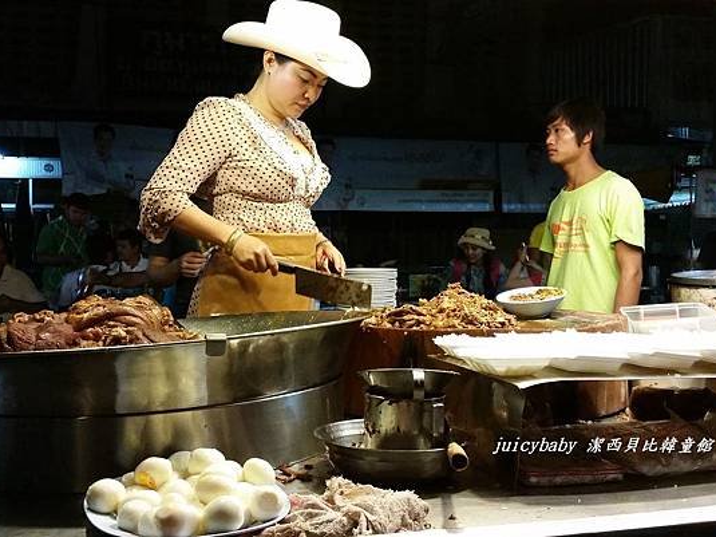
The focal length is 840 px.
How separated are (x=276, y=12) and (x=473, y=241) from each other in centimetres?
588

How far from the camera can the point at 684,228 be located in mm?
11718

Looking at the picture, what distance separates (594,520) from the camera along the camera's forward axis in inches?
68.8

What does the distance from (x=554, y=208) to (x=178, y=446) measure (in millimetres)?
3276

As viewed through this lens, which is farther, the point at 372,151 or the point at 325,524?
the point at 372,151

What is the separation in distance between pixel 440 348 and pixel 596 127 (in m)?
2.71

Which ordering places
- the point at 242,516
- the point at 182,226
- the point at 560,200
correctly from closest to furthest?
the point at 242,516, the point at 182,226, the point at 560,200

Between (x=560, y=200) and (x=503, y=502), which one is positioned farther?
(x=560, y=200)

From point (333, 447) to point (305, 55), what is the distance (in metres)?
1.67

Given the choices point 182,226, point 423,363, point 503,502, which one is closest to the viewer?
point 503,502

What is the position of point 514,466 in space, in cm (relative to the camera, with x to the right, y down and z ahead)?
(37, 47, 198)

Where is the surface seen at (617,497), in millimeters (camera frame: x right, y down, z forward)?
(600, 529, 1947)

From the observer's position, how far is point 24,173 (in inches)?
335

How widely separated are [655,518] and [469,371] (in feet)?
1.82

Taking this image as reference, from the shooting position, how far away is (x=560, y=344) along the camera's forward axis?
6.67ft

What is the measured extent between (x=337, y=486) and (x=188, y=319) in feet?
3.35

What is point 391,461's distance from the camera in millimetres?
1883

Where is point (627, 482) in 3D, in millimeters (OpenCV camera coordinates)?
(654, 521, 2050)

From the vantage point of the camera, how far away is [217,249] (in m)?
3.19

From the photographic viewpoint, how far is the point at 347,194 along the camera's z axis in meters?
9.63

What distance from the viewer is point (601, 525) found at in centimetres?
174

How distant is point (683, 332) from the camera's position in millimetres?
2304
